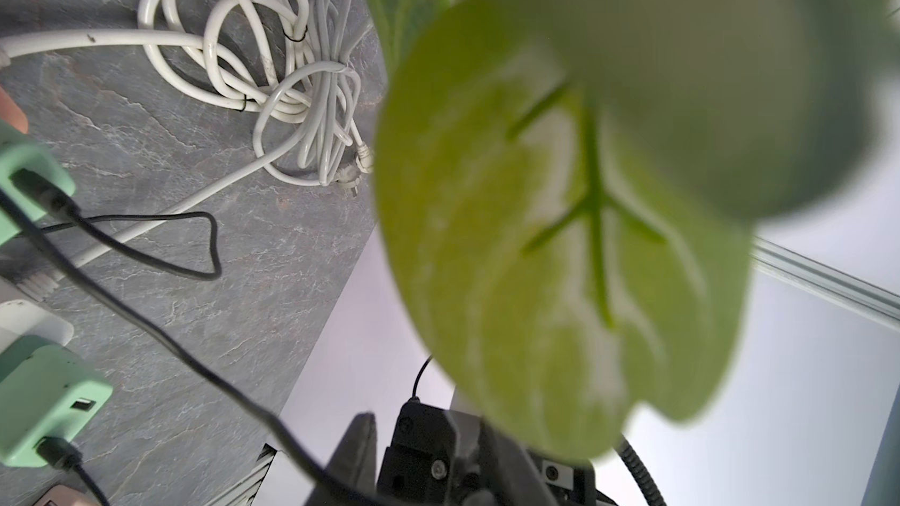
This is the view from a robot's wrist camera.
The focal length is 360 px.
Question: Distance between end-effector fingertips and the green charger seen at column 34, row 394?
A: 33.5 centimeters
B: 56.2 centimeters
C: 94.4 centimeters
D: 19.9 centimeters
Answer: D

